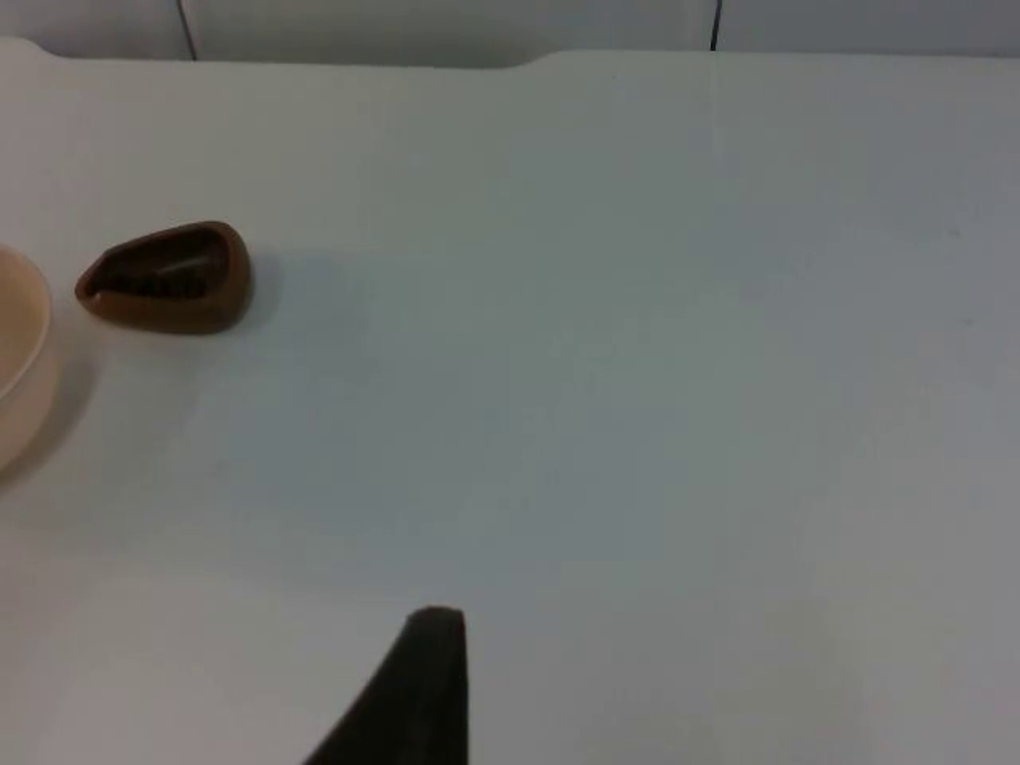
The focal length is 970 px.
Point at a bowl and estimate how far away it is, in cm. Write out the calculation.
Position in the image: (29, 373)
Endpoints: (29, 260), (29, 442)
Apparent span = 442 - 260 = 182 px
Actual span ≈ 9.0 cm
Distance from the camera = focal length · actual span / apparent span = 970 · 9.0 / 182 = 48.0 cm
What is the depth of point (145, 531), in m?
0.463
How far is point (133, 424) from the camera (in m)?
0.507
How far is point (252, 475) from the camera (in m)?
0.483
